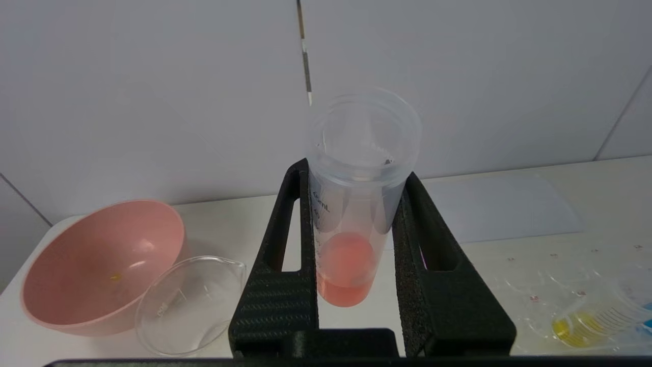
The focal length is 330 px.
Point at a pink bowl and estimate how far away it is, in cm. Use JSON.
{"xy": [96, 265], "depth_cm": 37.4}
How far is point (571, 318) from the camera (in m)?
0.28
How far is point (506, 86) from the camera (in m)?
0.38
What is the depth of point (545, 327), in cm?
30.8
